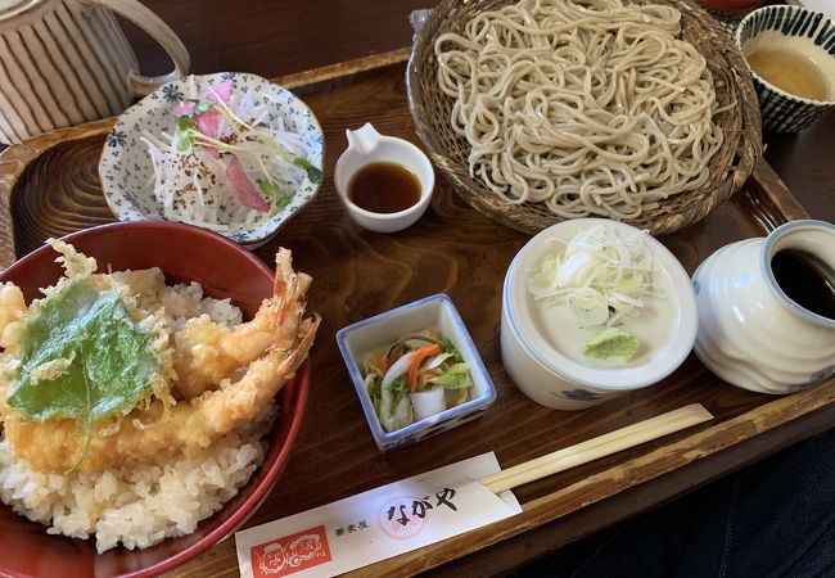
(1) Edge to edge, how wide is the shredded radish @ [226, 161] (cm)? Reply in plain English.
Solution: Looks like 8.6cm.
(2) What's the minimum gripper opening that fits around the square white dish (cm)? Reply in plain English.
Solution: Close to 6.5cm.
(3) So how long's the floral patterned bowl @ [161, 118] (cm)? Reply in plain English.
Solution: It's 11.6cm long.
(4) The wooden chopstick @ [596, 447] to the square white dish @ [391, 334], how far (cm)? Reply in plain English.
Solution: ~11.2cm
